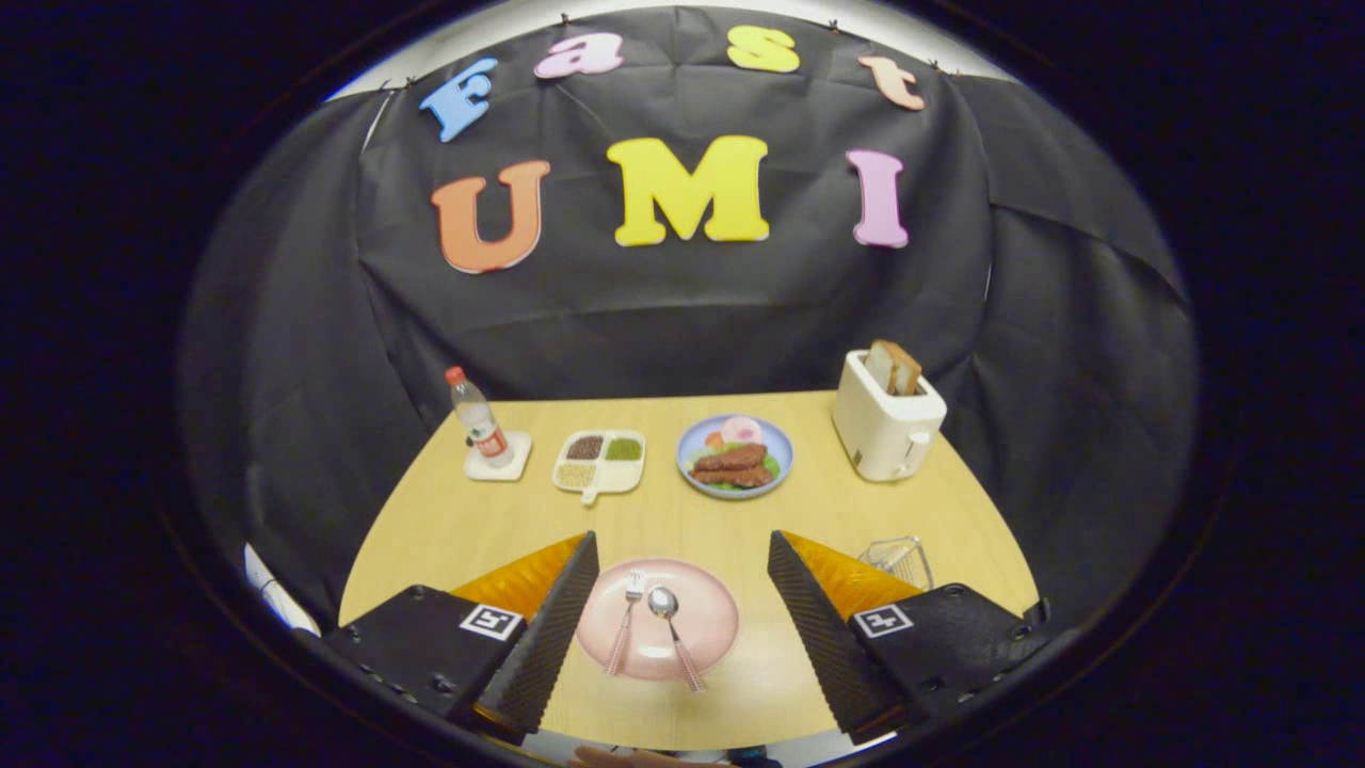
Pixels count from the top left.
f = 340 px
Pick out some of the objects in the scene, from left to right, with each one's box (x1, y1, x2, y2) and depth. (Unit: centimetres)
- colorful foam letter: [431, 160, 550, 274], 54.8 cm
- plastic bottle: [445, 367, 514, 467], 48.4 cm
- white divided dish: [551, 429, 646, 505], 54.6 cm
- pink plate: [576, 558, 739, 681], 32.9 cm
- colorful foam letter: [607, 135, 769, 246], 61.3 cm
- silver spoon: [647, 586, 706, 692], 35.3 cm
- blue plate: [676, 414, 794, 499], 62.4 cm
- cooked meat: [691, 464, 773, 487], 52.1 cm
- cooked meat: [695, 444, 767, 470], 56.1 cm
- white toaster: [832, 350, 946, 481], 46.6 cm
- colorful foam letter: [847, 149, 909, 249], 67.4 cm
- bread slice: [864, 339, 921, 396], 50.6 cm

